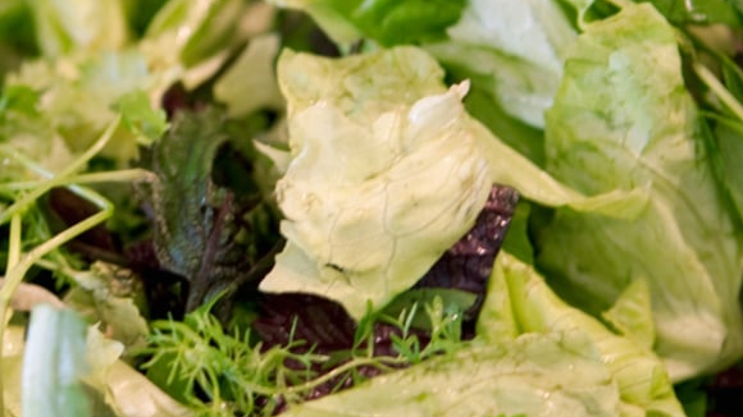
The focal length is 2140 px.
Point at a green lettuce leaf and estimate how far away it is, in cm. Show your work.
Position in the image: (677, 179)
Edge pixels: (600, 22), (696, 375)
Apparent size = sqrt((696 - 600)^2 + (375 - 22)^2) = 366 px
Real size ≈ 7.4 cm
Depth = focal length * real size / apparent size = 2140 * 7.4 / 366 = 43.3 cm
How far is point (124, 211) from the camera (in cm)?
45.1
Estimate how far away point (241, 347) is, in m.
0.411
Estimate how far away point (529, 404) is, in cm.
39.1
